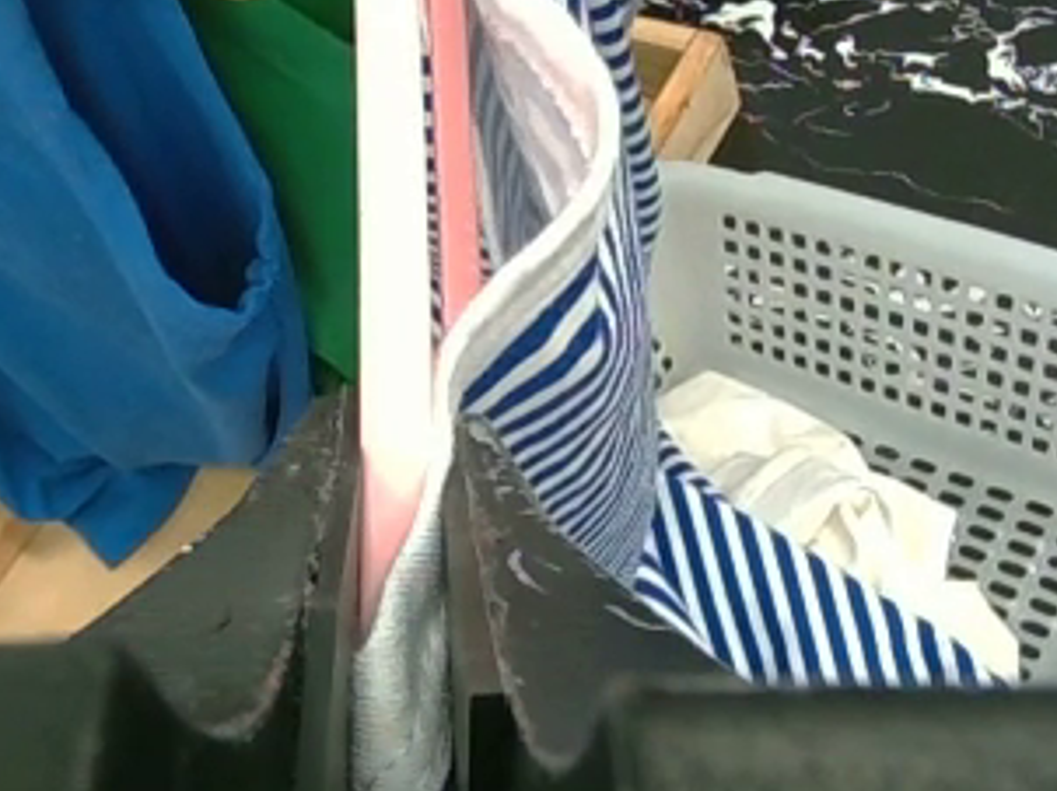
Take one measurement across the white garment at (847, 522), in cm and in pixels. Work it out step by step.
Actual size ~ 3.4 cm
Edges: (826, 557), (877, 477)
Apparent size = sqrt((877 - 826)**2 + (557 - 477)**2) = 95 px
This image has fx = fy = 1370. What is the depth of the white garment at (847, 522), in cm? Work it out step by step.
Depth = focal length * actual size / apparent size = 1370 * 3.4 / 95 = 49.0 cm
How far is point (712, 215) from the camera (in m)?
0.571
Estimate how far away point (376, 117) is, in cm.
13.7
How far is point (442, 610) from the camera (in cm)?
11.2
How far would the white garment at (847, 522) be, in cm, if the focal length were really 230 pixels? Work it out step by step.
Depth = focal length * actual size / apparent size = 230 * 3.4 / 95 = 8.2 cm
